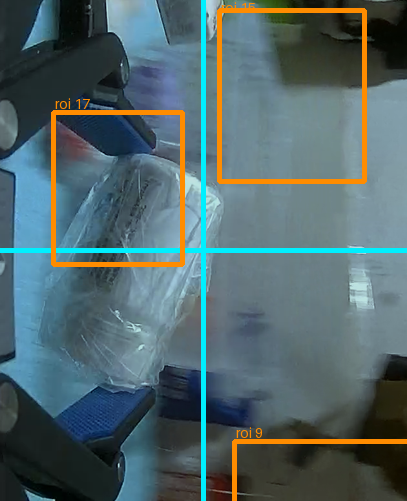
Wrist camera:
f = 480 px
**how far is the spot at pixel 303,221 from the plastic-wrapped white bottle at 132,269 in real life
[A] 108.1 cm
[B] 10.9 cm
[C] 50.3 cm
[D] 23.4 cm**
A

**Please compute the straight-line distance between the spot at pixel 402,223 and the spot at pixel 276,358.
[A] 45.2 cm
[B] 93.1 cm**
A

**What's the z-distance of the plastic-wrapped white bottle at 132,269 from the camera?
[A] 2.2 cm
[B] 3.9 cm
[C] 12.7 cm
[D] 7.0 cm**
C

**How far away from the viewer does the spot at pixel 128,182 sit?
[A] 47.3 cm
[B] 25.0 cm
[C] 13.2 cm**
C

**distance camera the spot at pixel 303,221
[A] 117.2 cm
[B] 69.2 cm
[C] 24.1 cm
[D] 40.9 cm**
A

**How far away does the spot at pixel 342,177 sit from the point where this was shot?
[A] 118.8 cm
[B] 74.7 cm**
A

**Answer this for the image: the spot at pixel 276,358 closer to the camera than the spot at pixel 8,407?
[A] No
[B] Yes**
A

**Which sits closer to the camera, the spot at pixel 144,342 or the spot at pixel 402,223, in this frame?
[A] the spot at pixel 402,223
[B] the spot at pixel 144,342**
B

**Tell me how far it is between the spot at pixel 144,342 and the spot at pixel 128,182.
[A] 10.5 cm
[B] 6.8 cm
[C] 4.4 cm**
C

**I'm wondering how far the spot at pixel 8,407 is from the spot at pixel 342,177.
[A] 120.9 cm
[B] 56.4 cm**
A

